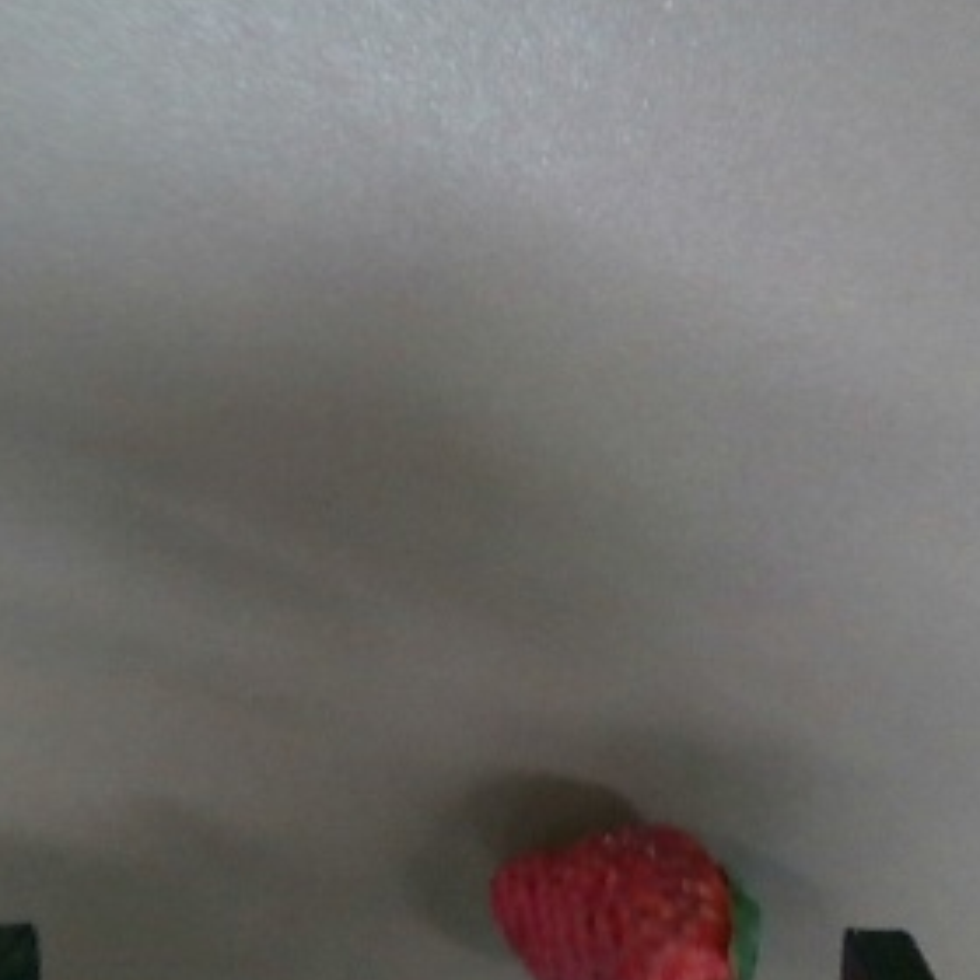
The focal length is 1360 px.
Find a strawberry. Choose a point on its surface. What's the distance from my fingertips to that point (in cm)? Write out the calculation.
Where the fingertips would meet: pixel (444, 958), depth ≈ 16.4 cm
Strawberry: pixel (631, 929), depth ≈ 18.7 cm
Ahead = object depth - fingertip depth = 18.7 - 16.4 = 2.3 cm
Right of the fingertips ≈ 2.4 cm
Down from the fingertips ≈ 0.4 cm
Total distance = √(ahead² + right² + down²) = √(2.3² + 2.4² + 0.4²) = 3.3 cm
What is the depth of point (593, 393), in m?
0.195
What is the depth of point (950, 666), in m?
0.211
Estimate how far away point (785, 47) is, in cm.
18.8
